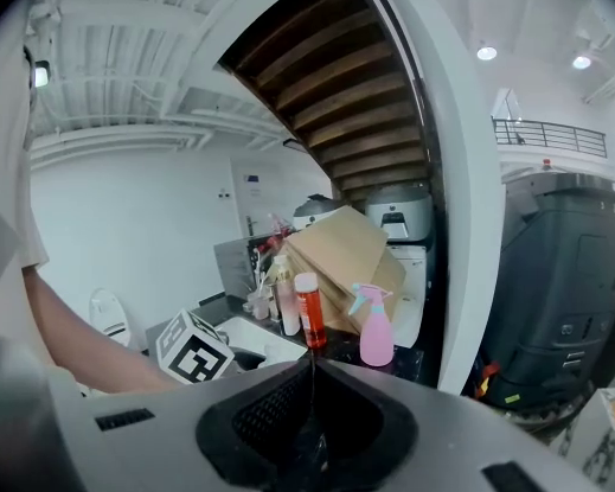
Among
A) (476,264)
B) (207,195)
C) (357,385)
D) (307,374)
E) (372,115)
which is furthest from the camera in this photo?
(207,195)

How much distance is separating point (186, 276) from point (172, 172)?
139.6 centimetres

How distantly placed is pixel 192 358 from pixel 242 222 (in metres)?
2.814

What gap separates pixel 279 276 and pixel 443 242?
6.367 ft

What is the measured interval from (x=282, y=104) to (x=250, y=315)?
6.157ft

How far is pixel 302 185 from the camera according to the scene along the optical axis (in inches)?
147.89

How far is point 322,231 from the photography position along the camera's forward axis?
1.950 feet

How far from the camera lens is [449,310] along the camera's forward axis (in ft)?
2.615

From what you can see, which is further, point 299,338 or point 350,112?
point 350,112

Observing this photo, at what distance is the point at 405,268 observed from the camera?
912mm

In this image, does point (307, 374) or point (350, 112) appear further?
point (350, 112)

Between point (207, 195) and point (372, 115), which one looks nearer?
point (372, 115)

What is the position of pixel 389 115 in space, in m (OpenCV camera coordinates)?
(0.745, -1.246, 1.417)

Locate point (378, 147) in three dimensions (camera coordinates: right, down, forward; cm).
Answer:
(75.9, -109.1, 177.2)

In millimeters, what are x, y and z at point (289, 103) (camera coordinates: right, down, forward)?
(-180, -1386, 1523)

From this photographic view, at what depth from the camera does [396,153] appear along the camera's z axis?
1844 mm

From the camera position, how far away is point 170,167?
6.465 feet

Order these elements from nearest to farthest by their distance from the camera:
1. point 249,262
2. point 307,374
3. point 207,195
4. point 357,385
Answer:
point 357,385
point 307,374
point 249,262
point 207,195

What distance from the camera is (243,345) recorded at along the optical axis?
595 mm

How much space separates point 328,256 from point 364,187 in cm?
224.3

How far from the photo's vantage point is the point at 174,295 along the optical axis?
197.9 centimetres

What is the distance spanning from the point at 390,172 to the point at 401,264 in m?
1.730

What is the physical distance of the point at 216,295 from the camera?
2419 mm
